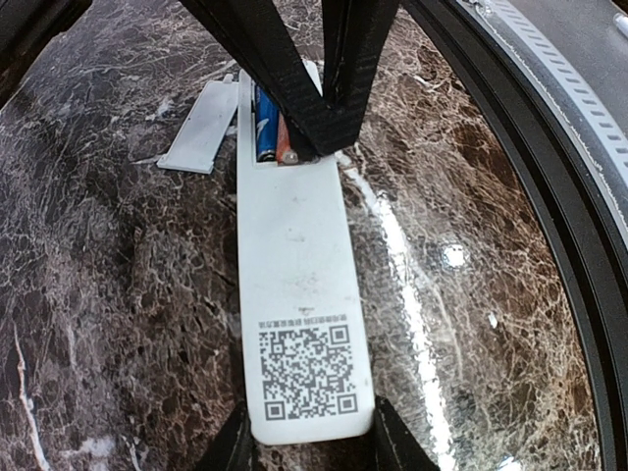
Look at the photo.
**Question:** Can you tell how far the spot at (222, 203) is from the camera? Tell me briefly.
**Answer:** The camera is 13.3 cm from the spot at (222, 203).

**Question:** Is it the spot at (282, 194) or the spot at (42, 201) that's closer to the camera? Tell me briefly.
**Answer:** The spot at (282, 194) is nearer.

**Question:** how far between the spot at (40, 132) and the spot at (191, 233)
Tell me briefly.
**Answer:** Around 14.3 cm.

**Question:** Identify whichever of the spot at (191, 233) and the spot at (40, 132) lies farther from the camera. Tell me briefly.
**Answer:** It would be the spot at (40, 132).

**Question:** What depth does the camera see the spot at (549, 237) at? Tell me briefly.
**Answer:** Looks like 12.5 cm.

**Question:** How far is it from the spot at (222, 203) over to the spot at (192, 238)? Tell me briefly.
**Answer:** It comes to 1.9 cm.

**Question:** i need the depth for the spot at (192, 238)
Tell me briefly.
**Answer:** Estimated at 12.7 cm.

